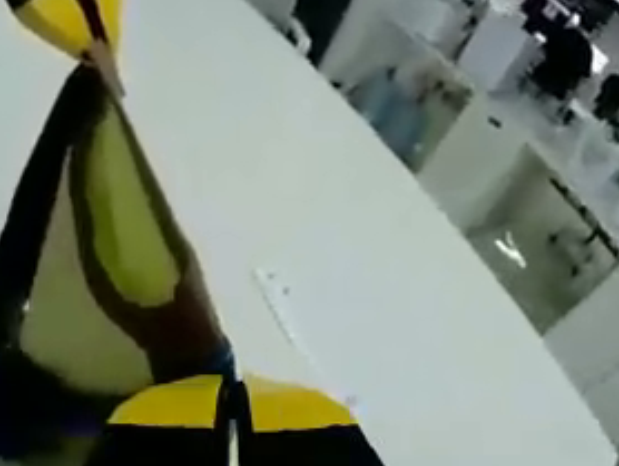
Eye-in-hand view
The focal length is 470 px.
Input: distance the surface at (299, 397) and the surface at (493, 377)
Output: 84.6 cm
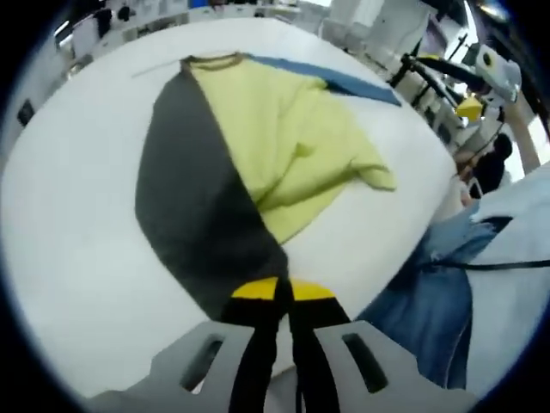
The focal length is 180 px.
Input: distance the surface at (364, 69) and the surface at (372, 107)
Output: 30.9 cm
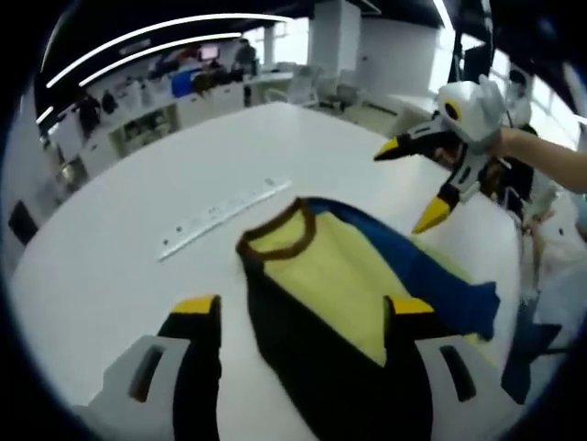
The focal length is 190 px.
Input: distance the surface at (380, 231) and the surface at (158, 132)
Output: 394.0 cm
